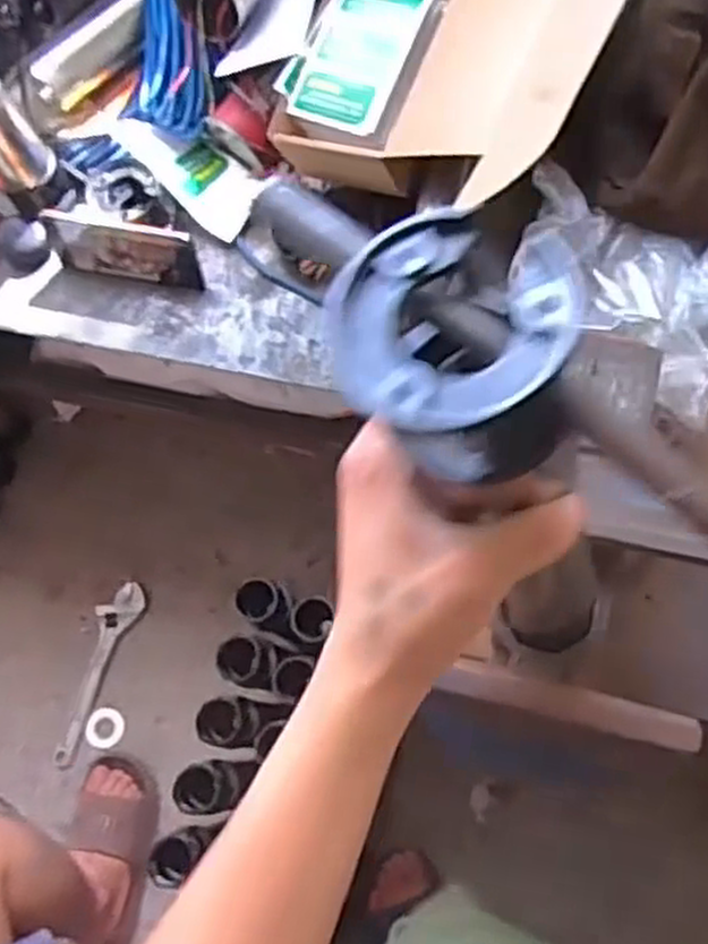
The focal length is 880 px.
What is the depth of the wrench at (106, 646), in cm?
141.0
